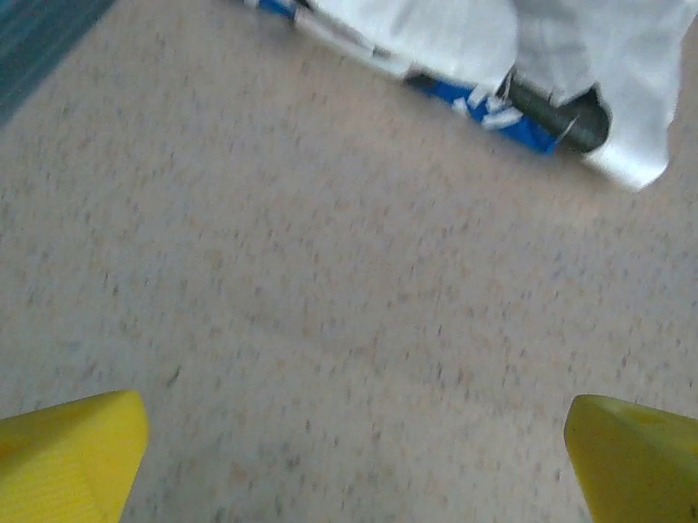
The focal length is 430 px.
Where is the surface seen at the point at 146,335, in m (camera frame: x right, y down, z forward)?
(-0.085, 0.031, 0.178)

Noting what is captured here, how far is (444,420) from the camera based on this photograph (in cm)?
18.1

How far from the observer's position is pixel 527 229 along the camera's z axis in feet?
0.760

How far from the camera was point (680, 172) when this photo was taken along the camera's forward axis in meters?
0.270

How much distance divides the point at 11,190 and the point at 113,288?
0.235 feet

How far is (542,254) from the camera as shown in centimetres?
22.6

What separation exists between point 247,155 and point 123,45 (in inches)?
4.15

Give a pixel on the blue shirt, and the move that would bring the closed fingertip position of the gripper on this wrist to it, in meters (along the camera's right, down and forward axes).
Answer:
(513,118), offset (0.094, -0.117, 0.152)

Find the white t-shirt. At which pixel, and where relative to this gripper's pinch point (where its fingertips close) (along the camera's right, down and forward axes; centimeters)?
(611, 55), offset (14.7, -15.0, 14.4)

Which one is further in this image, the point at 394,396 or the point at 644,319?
the point at 644,319

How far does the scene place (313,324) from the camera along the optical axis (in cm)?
19.1

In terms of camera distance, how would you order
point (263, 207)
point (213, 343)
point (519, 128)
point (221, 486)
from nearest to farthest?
point (221, 486) → point (213, 343) → point (263, 207) → point (519, 128)

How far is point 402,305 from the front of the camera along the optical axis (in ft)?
0.660

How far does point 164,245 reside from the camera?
19.6cm

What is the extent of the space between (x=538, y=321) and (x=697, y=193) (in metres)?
0.156

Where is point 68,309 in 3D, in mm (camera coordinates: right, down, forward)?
(-118, 21, 177)

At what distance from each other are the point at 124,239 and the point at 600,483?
197 mm

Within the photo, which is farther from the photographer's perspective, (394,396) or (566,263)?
(566,263)

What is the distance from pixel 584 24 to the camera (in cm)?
23.8
